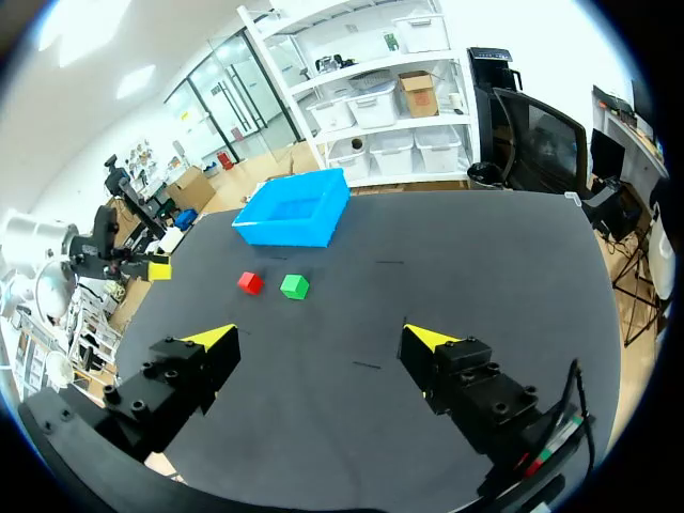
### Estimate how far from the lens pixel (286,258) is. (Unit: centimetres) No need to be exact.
44 centimetres

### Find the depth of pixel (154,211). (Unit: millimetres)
3035 millimetres

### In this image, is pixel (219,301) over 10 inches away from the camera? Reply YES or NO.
YES

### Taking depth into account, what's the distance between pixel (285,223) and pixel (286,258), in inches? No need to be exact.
3 inches

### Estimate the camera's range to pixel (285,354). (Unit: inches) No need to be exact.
12 inches

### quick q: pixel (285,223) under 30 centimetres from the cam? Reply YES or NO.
NO

